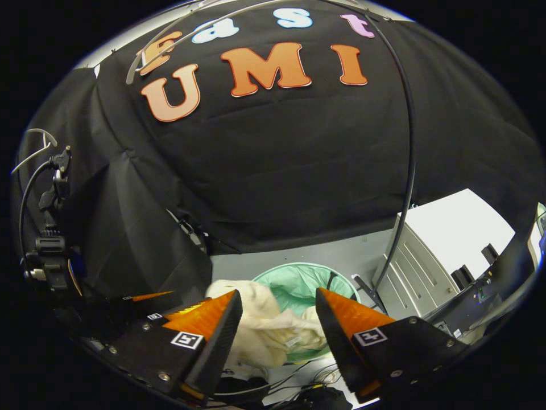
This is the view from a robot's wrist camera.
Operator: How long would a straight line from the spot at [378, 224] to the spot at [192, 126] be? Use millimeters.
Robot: Just about 1276 mm.
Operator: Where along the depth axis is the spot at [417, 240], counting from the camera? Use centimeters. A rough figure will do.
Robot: It's about 43 cm away.
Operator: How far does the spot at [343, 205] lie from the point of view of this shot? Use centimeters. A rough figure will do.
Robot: 100 cm.
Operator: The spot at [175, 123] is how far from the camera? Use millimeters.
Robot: It's about 717 mm away.
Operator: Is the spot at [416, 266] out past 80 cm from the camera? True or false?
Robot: False
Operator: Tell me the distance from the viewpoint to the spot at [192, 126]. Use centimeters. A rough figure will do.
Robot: 75 cm or so.
